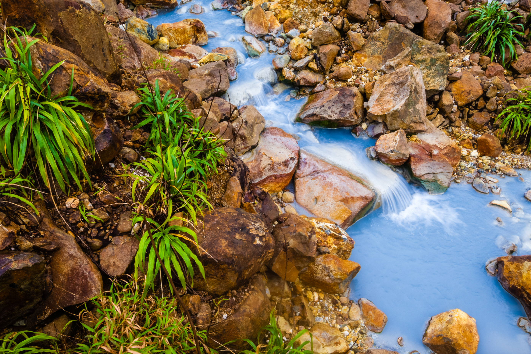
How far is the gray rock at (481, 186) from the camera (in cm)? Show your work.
Edge pixels: (473, 180), (488, 193)
Real size: about 38.5 cm
Size in pixels = sqrt((488 - 473)^2 + (193 - 180)^2) = 20 px
Focal length: about 270 px
Distance = focal length * real size / size in pixels = 270 * 38.5 / 20 = 519.8 cm
